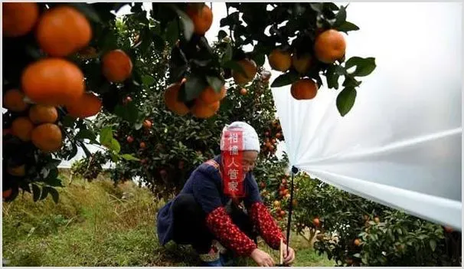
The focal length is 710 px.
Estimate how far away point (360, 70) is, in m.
1.508
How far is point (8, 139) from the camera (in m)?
1.513
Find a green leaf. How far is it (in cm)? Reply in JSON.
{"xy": [361, 66], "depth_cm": 150.8}
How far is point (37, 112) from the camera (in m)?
1.442
